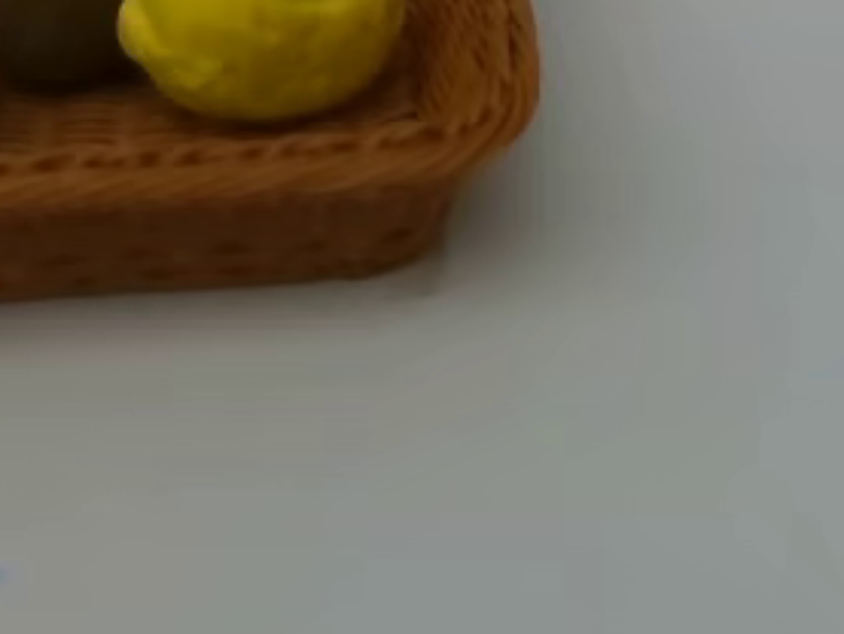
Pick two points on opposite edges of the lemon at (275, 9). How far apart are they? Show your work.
Physical span ≈ 8.4 cm
Endpoints: (123, 9), (403, 9)
Span in pixels = 403 - 123 = 280 px
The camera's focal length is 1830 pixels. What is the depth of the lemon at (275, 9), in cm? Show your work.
Depth = focal length · physical span / span in pixels = 1830 · 8.4 / 280 = 54.9 cm
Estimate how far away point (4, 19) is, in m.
0.563
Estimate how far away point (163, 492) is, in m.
0.497
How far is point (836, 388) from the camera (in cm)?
52.3
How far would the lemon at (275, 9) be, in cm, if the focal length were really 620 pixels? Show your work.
Depth = focal length · physical span / span in pixels = 620 · 8.4 / 280 = 18.6 cm
